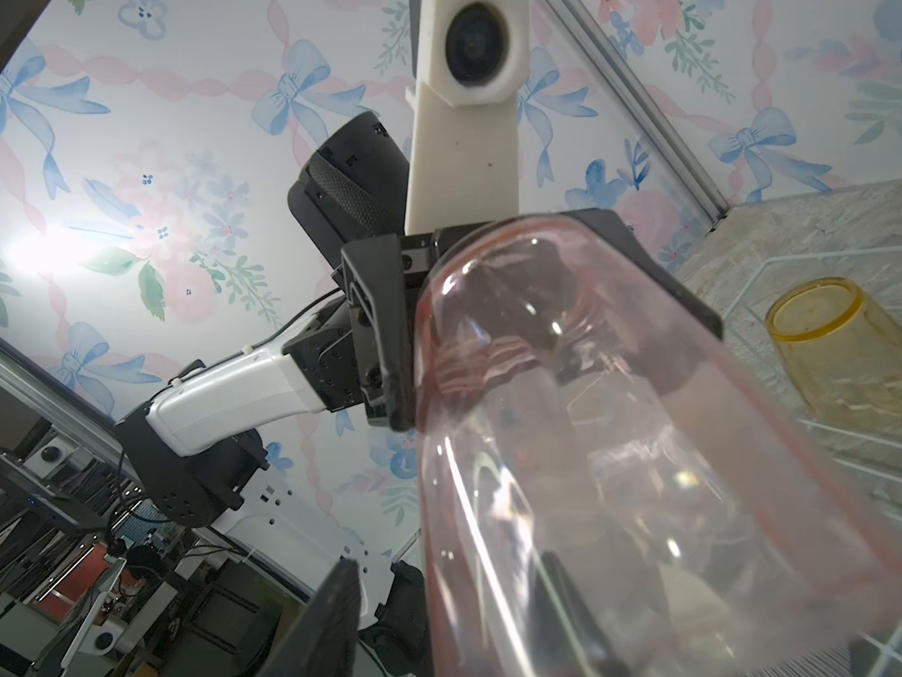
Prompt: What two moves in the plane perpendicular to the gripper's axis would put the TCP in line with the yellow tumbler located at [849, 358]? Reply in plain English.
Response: Move the gripper 0.292 meters right and 0.055 meters down.

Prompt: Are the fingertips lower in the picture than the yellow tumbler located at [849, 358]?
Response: Yes.

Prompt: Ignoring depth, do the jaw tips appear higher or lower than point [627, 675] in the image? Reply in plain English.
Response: In the image, the jaw tips appear higher than point [627, 675].

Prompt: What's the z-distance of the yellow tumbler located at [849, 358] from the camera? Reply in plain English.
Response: Estimated at 0.298 meters.

